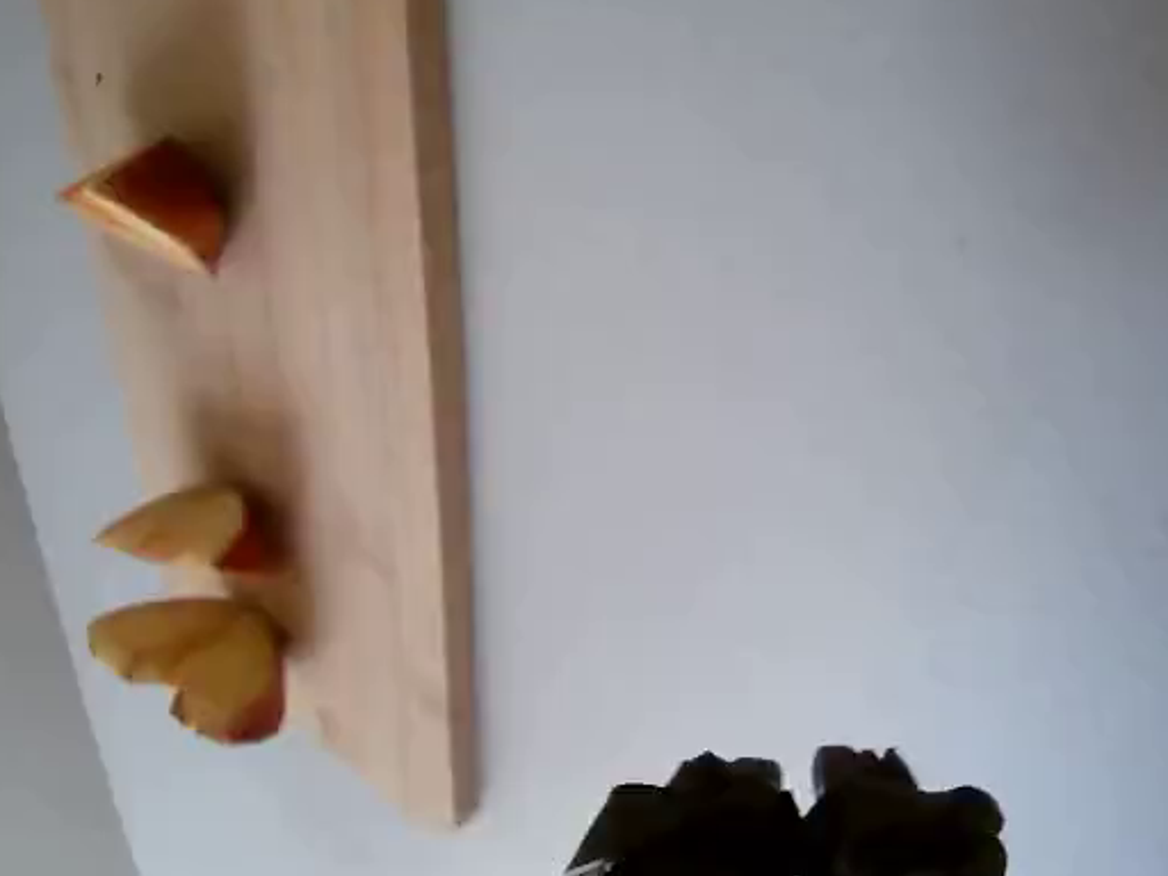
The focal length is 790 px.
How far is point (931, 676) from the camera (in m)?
0.139
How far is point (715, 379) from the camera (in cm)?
14.2
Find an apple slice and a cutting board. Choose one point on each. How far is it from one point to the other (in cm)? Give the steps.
Apple slice: pixel (156, 197), depth ≈ 17.6 cm
Cutting board: pixel (236, 14), depth ≈ 16.4 cm
Offset in the image plane ≈ 4.1 cm
Depth offset = 17.6 - 16.4 = 1.2 cm
Distance = sqrt(offset in the image plane^2 + depth offset^2) = sqrt(4.1^2 + 1.2^2) = 4.3 cm
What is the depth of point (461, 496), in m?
0.188
